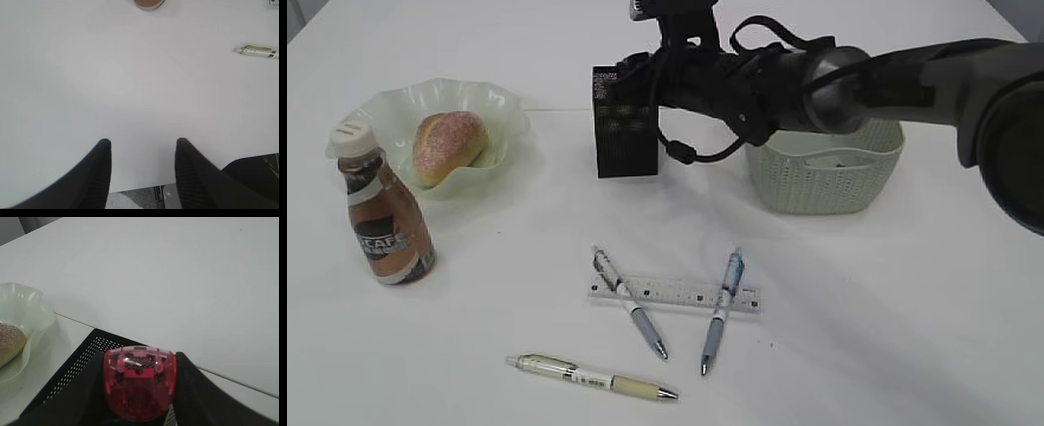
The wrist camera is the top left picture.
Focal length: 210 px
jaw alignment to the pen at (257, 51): Right: 18.0 cm and up: 1.7 cm
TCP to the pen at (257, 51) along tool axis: 24.4 cm
